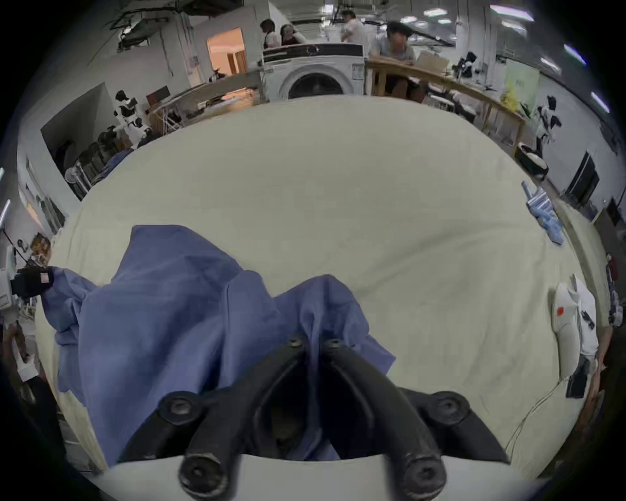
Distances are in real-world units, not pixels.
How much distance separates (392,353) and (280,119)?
50.5cm

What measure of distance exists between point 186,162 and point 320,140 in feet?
0.941

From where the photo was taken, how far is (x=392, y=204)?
18.7 cm

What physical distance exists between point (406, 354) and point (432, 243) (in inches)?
4.17

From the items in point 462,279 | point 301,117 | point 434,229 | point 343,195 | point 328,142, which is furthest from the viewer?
point 301,117

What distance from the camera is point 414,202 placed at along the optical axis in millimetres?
189

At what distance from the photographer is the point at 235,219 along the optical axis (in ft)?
0.625

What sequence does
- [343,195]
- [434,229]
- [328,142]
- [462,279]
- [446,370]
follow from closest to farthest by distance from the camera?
[446,370], [462,279], [434,229], [343,195], [328,142]

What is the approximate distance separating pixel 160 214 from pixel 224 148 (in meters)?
0.191

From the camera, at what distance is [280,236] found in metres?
0.172

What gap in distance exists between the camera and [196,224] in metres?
0.192

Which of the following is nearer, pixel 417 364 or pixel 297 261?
pixel 417 364

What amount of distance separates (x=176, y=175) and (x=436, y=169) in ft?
1.511

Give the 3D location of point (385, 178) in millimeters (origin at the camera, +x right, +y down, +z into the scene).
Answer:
(93, -93, 215)

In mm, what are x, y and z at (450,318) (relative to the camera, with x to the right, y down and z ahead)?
(111, 55, 117)

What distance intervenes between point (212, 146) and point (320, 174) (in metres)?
0.292

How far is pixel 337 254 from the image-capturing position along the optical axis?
15.7cm

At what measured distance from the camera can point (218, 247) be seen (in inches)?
7.57

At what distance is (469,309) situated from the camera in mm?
118

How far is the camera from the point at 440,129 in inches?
13.57

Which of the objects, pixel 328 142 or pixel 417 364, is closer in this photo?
pixel 417 364

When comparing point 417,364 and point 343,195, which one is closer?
point 417,364

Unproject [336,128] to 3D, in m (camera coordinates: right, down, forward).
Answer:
(0.047, -0.246, 0.320)
